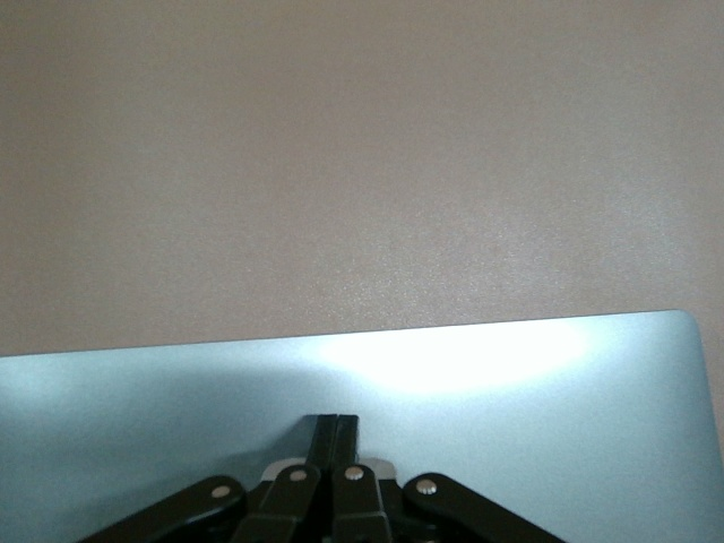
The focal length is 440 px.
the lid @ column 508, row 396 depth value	18cm.
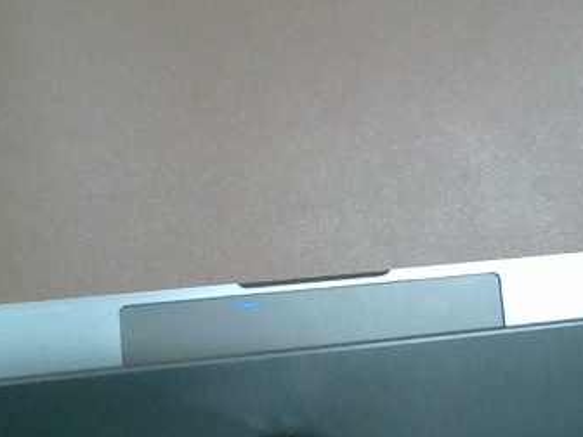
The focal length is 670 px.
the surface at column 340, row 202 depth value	25cm.
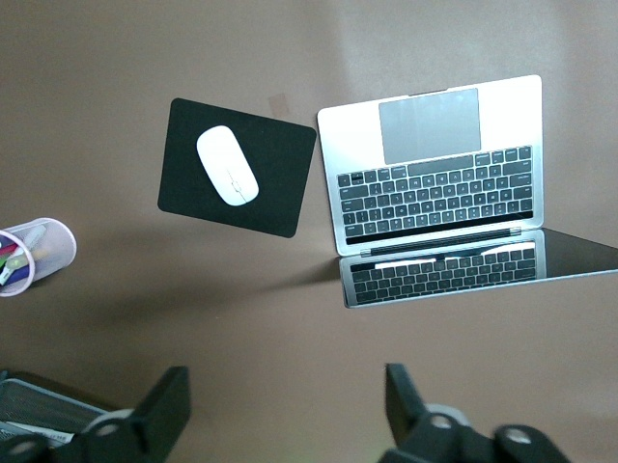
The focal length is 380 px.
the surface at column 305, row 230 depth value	55cm.
